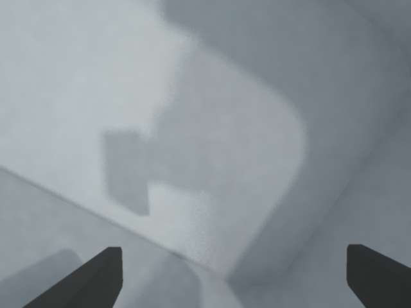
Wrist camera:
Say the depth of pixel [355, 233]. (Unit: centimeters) It's 17.8 centimeters away.
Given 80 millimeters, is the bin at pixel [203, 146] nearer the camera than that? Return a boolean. false
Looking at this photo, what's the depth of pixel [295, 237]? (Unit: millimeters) Somewhere near 210 millimeters.
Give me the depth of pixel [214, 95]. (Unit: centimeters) I'd say 18.3 centimeters.
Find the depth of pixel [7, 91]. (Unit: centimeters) Its depth is about 17.0 centimeters.
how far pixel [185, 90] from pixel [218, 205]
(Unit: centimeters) About 7.2 centimeters apart.
